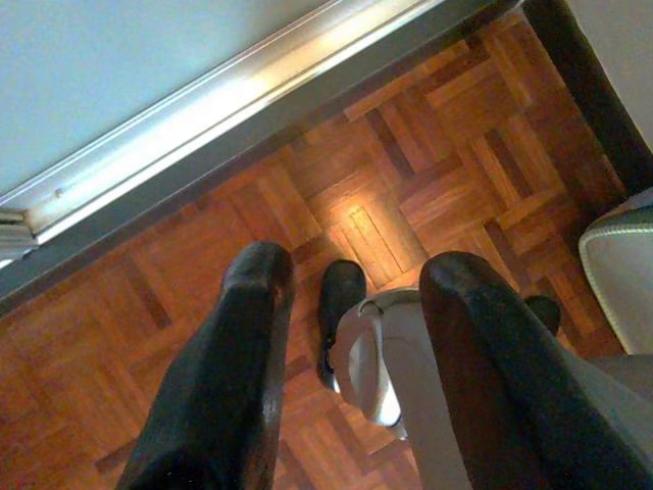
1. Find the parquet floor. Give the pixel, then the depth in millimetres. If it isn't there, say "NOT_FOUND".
[429, 134], 663 mm
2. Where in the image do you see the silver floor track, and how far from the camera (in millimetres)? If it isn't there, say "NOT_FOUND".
[225, 113], 542 mm
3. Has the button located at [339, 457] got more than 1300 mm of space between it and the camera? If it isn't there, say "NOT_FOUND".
NOT_FOUND
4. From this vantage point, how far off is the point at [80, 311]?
About 649 mm.
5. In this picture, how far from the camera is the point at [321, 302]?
About 627 mm.
